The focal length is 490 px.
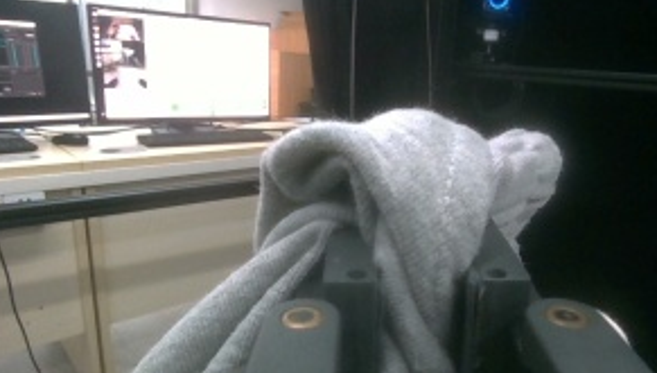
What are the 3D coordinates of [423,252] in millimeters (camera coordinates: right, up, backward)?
(17, -12, -85)

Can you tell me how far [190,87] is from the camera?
1.736m

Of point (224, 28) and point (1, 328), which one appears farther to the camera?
point (224, 28)

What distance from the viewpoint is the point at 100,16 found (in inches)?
60.49

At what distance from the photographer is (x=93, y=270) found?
1368 millimetres

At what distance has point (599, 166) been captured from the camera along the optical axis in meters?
1.227

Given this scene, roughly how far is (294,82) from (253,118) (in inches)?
63.40

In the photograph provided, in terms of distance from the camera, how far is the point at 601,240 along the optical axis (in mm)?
1228

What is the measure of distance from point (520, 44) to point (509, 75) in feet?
0.400

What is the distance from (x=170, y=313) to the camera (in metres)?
1.687

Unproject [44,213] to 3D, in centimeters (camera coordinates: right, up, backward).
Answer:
(-50.4, -4.9, -90.1)

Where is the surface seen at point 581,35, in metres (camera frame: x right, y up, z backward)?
(0.667, 0.398, -1.263)

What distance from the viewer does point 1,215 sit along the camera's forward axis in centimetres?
86.6

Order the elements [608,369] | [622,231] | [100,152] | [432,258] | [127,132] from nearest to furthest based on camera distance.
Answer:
1. [608,369]
2. [432,258]
3. [622,231]
4. [100,152]
5. [127,132]

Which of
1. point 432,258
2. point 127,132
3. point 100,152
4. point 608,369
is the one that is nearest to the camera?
point 608,369

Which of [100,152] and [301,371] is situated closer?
[301,371]

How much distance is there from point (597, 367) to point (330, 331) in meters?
0.035

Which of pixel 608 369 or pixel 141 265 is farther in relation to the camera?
pixel 141 265

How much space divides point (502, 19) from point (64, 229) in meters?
1.318

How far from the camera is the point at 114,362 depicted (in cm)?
146.8

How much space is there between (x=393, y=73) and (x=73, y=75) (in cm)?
97.2

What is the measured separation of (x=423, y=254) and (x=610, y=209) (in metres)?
1.327

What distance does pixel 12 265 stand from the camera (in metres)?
1.226
